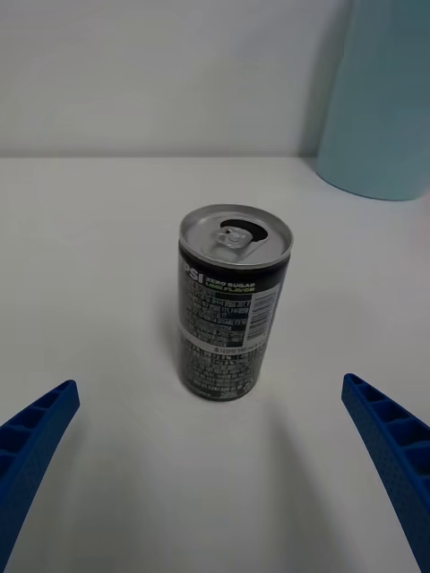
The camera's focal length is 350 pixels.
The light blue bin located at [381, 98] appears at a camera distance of 38 centimeters.
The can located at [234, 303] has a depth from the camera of 15 centimeters.
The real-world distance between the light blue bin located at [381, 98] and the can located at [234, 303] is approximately 35 centimeters.
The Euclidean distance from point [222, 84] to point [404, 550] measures 49 centimeters.
